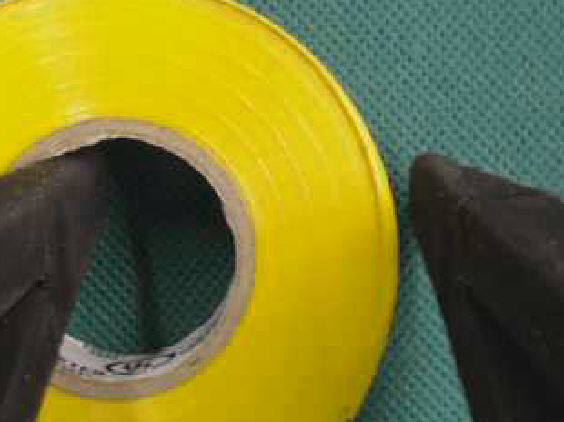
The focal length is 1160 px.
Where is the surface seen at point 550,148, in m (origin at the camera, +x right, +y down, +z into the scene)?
(0.036, -0.008, 0.158)

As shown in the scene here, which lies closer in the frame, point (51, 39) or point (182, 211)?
point (51, 39)

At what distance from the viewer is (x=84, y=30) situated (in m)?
0.13

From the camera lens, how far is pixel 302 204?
135 mm

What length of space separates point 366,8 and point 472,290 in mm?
44

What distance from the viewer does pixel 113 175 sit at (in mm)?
154

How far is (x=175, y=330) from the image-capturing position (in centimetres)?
15.7

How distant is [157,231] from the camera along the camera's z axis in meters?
0.16

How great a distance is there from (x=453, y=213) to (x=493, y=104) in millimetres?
25

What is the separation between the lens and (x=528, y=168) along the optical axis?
15.8 cm

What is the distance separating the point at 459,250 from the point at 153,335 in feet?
0.15

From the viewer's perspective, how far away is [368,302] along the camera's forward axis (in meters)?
0.14

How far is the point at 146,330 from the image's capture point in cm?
15.7

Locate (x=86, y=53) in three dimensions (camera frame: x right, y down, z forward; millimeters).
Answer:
(-23, -18, 132)

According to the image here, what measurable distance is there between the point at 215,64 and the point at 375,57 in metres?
0.03

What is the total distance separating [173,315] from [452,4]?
0.06m

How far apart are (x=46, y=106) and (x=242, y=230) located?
0.089 ft

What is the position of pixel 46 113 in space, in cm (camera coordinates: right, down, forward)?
(-2.7, -1.1, 13.2)

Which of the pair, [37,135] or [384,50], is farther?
[384,50]

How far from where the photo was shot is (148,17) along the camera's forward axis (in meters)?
0.13

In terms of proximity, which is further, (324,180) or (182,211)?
(182,211)
